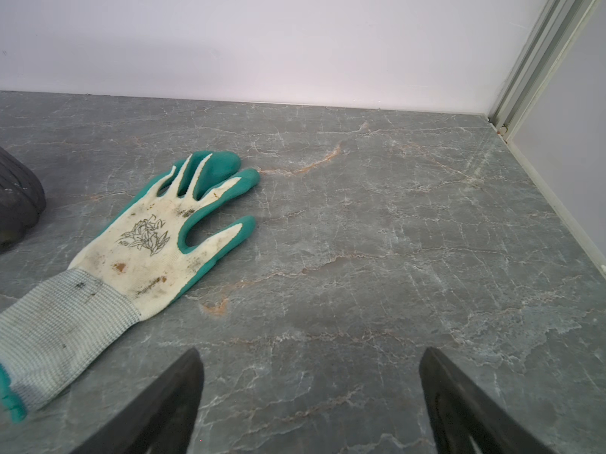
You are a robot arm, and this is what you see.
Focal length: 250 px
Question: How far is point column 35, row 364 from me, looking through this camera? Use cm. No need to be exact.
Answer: 15 cm.

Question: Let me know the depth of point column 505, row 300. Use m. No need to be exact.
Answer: 0.19 m.

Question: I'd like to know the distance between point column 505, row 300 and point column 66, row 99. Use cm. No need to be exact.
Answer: 61 cm.

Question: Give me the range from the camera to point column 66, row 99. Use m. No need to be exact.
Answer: 0.40 m.

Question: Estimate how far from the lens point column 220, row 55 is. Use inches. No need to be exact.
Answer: 14 in.

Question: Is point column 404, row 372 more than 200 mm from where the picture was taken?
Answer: No.

